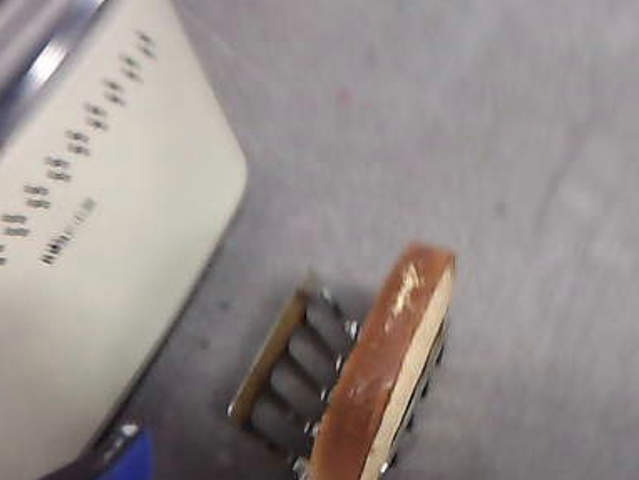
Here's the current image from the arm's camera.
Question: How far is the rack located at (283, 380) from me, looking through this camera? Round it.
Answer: 36 cm

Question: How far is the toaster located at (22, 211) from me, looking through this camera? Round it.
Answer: 30 cm

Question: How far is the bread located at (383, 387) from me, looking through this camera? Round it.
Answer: 24 cm

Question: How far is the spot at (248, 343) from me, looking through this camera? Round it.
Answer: 42 cm

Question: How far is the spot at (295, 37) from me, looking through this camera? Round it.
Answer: 53 cm

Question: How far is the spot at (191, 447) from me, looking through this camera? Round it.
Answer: 39 cm

